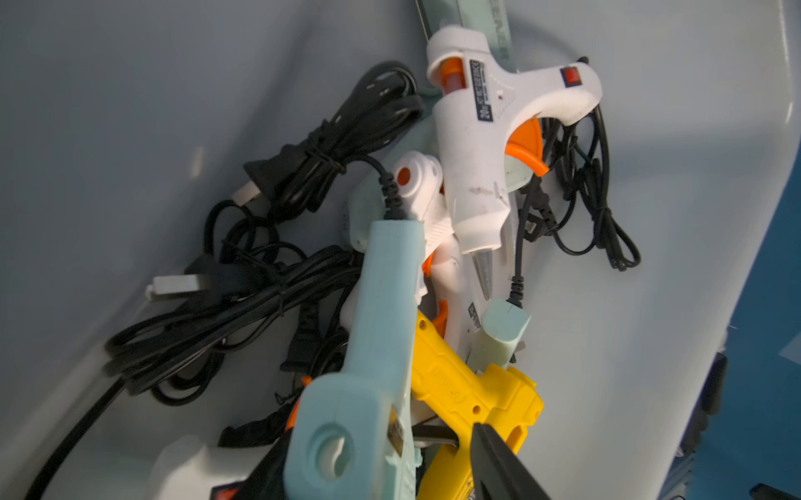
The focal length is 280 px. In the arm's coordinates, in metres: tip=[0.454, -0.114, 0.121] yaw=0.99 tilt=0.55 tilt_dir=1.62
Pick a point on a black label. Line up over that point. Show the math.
Black label: pixel (477, 66)
Going straight down, the gripper lands at: (337, 342)
Gap right in the picture ≈ 0.064 m
Gap up in the picture ≈ 0.135 m
Picture right, in the arm's axes = (cos(yaw), sin(yaw)) = (cos(0.99), sin(0.99)) = (0.549, 0.836)
Picture up, in the arm's axes = (-sin(yaw), cos(yaw)) = (-0.836, 0.549)
Move = gap right × picture right + gap up × picture up = 0.064 × (0.549, 0.836) + 0.135 × (-0.836, 0.549) = (-0.078, 0.128) m
Target = tip + move = (0.454, -0.114) + (-0.078, 0.128) = (0.376, 0.014) m
Length of the move = √((-0.078)² + 0.128²) = 0.150 m
Lined up before the move (within 0.02 m)? 0.150 ≥ 0.02, so no
